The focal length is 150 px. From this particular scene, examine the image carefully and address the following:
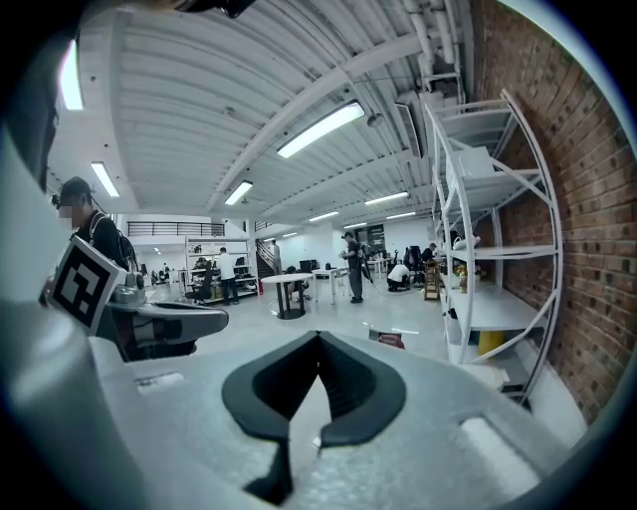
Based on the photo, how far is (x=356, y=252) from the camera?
2.993 m

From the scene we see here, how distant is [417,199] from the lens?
4.249m

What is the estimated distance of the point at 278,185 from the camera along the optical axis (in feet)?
10.889

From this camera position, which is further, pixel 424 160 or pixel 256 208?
pixel 256 208

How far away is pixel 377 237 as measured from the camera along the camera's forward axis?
513.4 centimetres

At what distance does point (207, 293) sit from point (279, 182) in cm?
305.7

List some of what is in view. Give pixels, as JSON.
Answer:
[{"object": "red vacuum cleaner", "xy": [389, 341]}]

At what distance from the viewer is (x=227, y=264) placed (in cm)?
340.5

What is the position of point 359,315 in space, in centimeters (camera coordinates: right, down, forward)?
(67.2, 99.6, 245.1)

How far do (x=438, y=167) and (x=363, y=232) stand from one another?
4.179 metres

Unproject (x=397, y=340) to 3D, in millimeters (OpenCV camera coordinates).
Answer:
(551, 594, 932)

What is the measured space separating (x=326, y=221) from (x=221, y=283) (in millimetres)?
3601

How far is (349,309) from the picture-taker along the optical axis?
2792 millimetres

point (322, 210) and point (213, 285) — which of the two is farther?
point (322, 210)

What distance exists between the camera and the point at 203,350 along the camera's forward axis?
57.50 inches

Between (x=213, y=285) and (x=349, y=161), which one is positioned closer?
(x=349, y=161)

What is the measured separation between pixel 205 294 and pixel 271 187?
9.724 ft

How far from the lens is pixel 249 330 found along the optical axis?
6.954 feet
